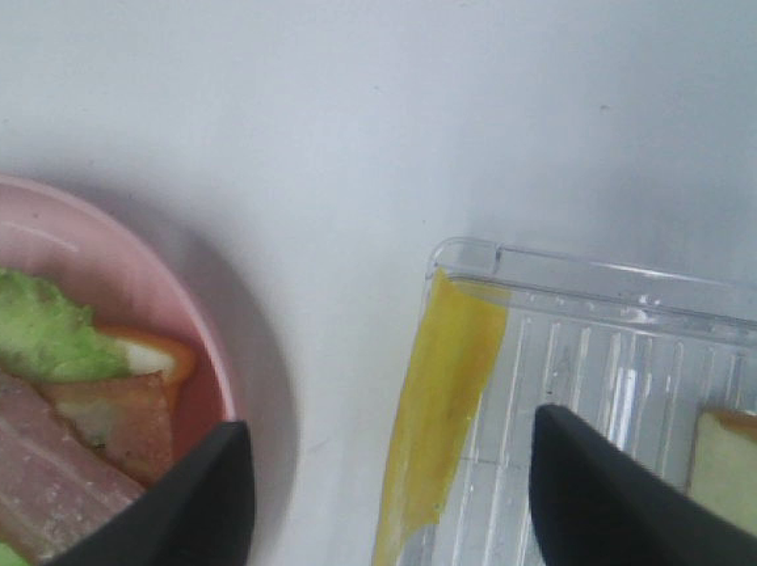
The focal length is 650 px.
If the gripper wants to steer clear of the bread slice at <744, 465>, which way should it move laterally?
left
Measured directly from the gripper's fingertips, is the pink plate at <19, 223> more than 87 millimeters away?
Yes.
Does the pink plate at <19, 223> need to move down or up in the image so that it reaches the bread slice at <744, 465>?
down
